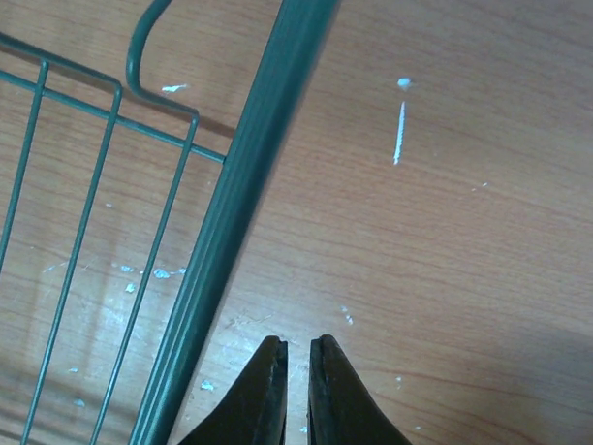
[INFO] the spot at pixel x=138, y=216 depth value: 164mm
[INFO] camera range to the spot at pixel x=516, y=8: 137mm
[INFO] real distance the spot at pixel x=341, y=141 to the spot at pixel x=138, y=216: 92mm
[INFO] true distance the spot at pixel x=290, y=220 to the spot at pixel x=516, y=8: 116mm
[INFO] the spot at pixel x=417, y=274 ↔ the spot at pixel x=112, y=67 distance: 152mm
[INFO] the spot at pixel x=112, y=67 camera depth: 149mm
